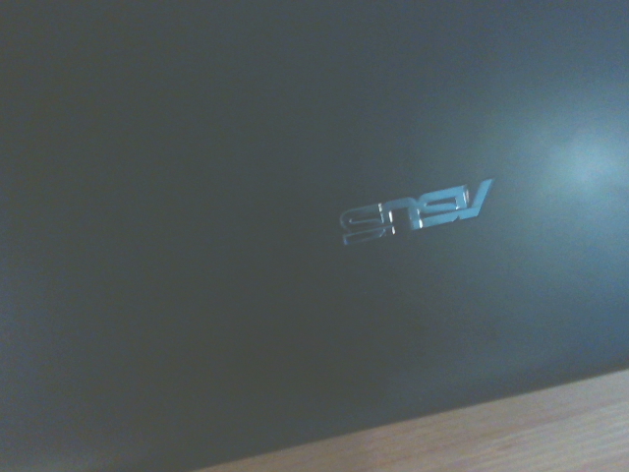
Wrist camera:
distance camera the spot at pixel (269, 110)
In meters, please. Roughly is fine.
around 0.20 metres
distance camera the spot at pixel (224, 311)
In meters, please. Roughly is fine.
around 0.20 metres
distance camera the spot at pixel (359, 378)
In meters, please. Roughly is fine.
around 0.20 metres
distance camera the spot at pixel (523, 55)
In meters, please. Roughly is fine.
around 0.21 metres
distance camera the spot at pixel (153, 394)
In meters, please. Roughly is fine.
around 0.20 metres
distance camera the spot at pixel (621, 328)
In meters, please. Roughly is fine.
around 0.21 metres
